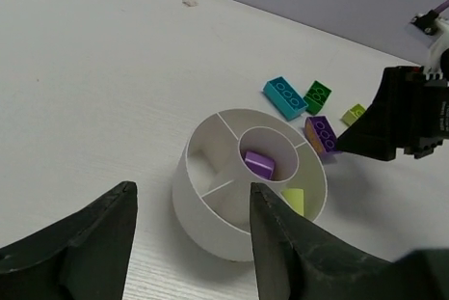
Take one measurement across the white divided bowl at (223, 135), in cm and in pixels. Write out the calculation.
True size ≈ 16.0 cm
Edge pixels: (179, 220), (306, 140)
Size in the image = sqrt((306 - 179)^2 + (220 - 140)^2) = 150 px
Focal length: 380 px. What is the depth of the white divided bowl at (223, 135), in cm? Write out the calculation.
Distance from the camera = focal length * true size / size in the image = 380 * 16.0 / 150 = 40.5 cm
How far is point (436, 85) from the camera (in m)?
0.393
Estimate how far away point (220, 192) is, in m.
0.361
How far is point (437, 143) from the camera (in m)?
0.435
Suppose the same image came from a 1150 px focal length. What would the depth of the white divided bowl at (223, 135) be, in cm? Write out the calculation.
Distance from the camera = focal length * true size / size in the image = 1150 * 16.0 / 150 = 122.7 cm
